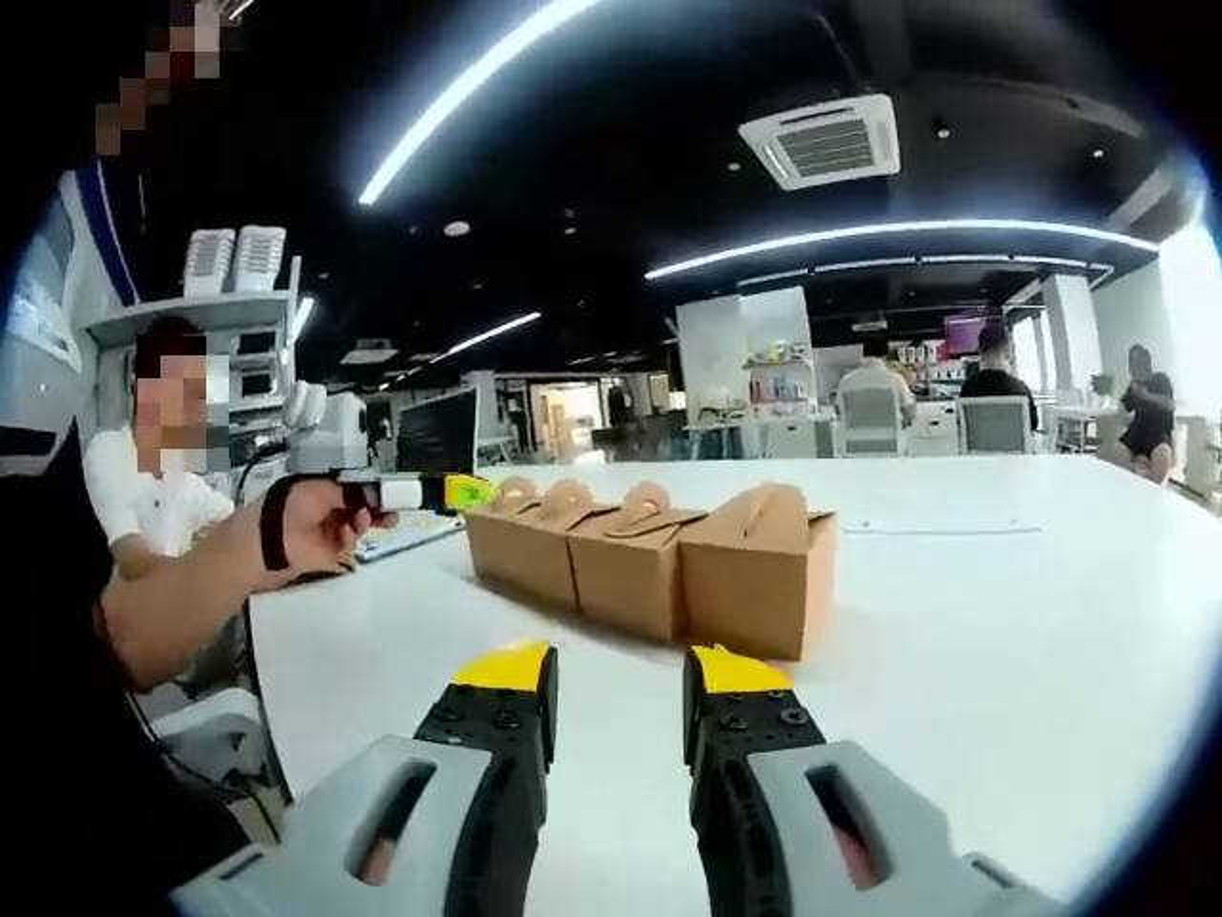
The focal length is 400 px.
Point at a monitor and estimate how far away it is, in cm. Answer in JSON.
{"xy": [434, 444], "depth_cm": 78.9}
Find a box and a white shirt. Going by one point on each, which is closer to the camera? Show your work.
Box: at (625, 549), depth ≈ 29.1 cm
White shirt: at (871, 373), depth ≈ 225.4 cm
Depths: 29.1 < 225.4
Closer to the camera: box
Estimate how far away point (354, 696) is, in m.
0.21
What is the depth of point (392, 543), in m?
0.59
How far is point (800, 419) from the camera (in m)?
2.98
